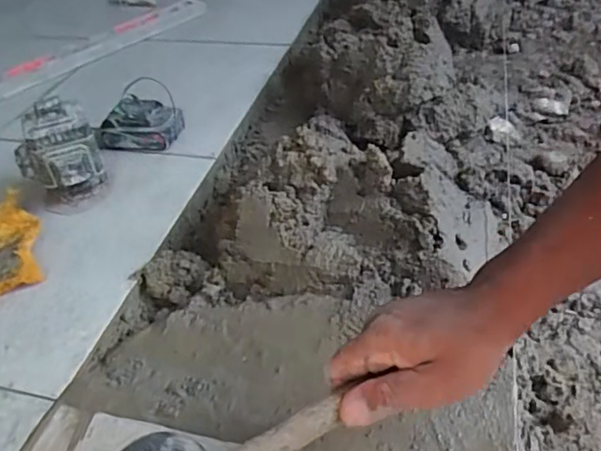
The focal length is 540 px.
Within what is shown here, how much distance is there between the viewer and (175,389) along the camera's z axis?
507 millimetres

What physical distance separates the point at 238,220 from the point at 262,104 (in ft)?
1.329

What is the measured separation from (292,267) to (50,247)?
0.304m

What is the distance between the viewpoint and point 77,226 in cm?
70.0

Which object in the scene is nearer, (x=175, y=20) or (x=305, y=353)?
(x=305, y=353)

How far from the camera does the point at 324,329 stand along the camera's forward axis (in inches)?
21.35

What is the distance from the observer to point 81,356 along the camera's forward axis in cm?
54.0

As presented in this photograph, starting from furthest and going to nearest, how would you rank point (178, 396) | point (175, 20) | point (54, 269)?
point (175, 20) → point (54, 269) → point (178, 396)

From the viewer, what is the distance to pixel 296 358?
51.6 centimetres

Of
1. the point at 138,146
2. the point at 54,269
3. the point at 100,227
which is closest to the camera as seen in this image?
the point at 54,269

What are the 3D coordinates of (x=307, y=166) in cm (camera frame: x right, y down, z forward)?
(0.8, -7.1, 65.0)

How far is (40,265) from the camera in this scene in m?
0.635

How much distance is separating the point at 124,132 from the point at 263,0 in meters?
0.683

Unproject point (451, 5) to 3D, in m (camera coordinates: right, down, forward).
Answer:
(0.301, -0.438, 1.074)

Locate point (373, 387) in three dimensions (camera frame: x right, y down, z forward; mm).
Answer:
(47, 104, 347)

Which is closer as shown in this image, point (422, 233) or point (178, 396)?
point (178, 396)

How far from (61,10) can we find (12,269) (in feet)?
3.259

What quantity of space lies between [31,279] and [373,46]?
1.901 feet

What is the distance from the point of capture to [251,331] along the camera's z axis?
552mm

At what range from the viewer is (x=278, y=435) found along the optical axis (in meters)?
0.330

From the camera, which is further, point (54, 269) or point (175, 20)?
point (175, 20)

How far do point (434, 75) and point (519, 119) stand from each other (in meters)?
0.173

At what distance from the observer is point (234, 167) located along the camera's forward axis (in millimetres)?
842
